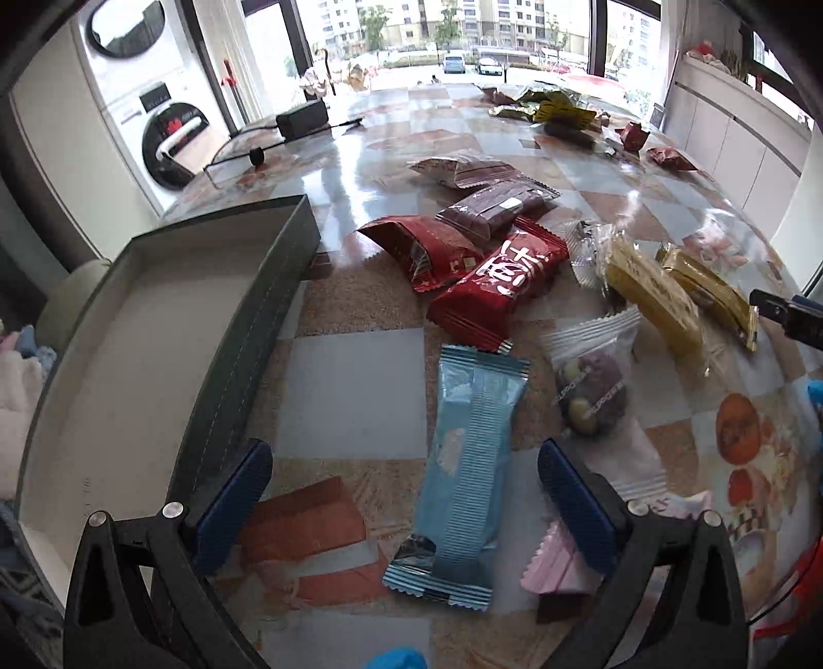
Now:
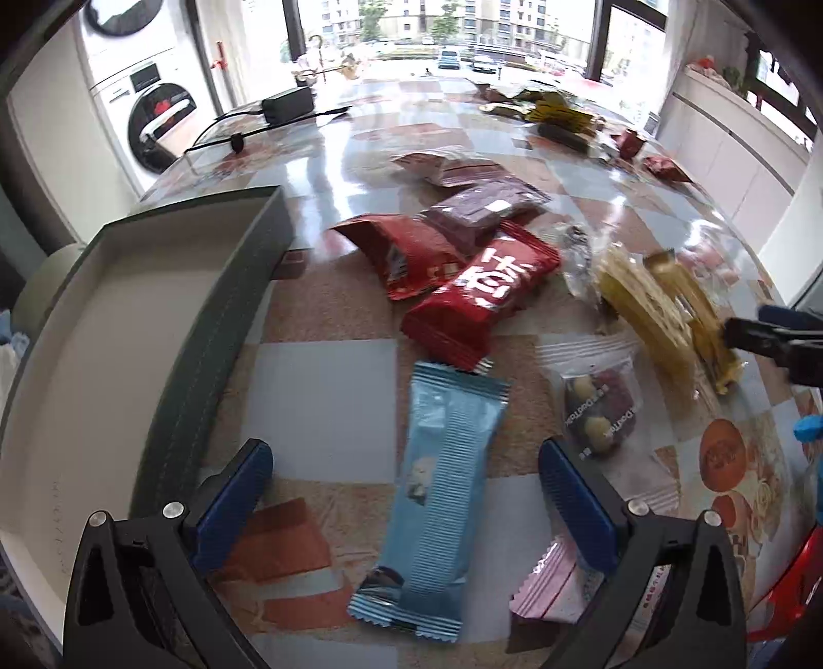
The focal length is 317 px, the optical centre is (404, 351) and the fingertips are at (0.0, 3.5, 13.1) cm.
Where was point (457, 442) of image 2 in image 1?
[482, 416]
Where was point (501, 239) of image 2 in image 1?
[515, 233]
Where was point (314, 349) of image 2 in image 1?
[346, 340]
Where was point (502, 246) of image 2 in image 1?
[516, 239]
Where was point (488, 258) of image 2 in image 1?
[504, 250]
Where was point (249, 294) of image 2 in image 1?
[281, 295]
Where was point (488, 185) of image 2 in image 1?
[500, 184]
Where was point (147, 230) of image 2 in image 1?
[175, 242]
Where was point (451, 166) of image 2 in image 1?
[464, 169]
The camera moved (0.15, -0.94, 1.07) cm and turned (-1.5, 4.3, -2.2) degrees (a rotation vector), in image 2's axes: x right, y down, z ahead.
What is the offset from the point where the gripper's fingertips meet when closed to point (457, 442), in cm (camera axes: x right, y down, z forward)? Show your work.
Match in image 1: (482, 416)
Lens distortion: small
Corrected for the turn = (482, 416) rotated by (1.5, -4.3, 2.2) degrees = (455, 409)
Disparity in y = 409 - 442 = -33 px
Pixels from centre = 409 - 351 = 58 px
Depth = (focal length * move down - pixels from centre * move ahead) / disparity = (317 * (-0.94) - 58 * 1.07) / (-33) = (-297.98 - 62.06) / (-33) = -360.04 / (-33) = 10.9 cm
Right of the camera: about 1.9 cm
Down from the camera: about 3.3 cm
From the fingertips = (right, down, depth) - fingertips = (1.9, 3.3, 10.9) - (0.0, 3.5, 13.1) = (1.9, -0.2, -2.2) cm
Would the fingertips close on that exact spot? yes
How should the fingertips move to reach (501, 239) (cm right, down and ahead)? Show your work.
Match in image 1: (515, 233)
Lens distortion: small
Corrected for the turn = (515, 233) rotated by (1.5, -4.3, 2.2) degrees = (494, 230)
Disparity in y = 230 - 239 = -9 px, too small to triangulate
Estimated depth: about 14.9 cm
Right of the camera: about 5.0 cm
Down from the camera: about -5.7 cm
From the fingertips = (right, down, depth) - fingertips = (5.0, -5.7, 14.9) - (0.0, 3.5, 13.1) = (5.0, -9.2, 1.8) cm
Would the fingertips close on that exact spot? no
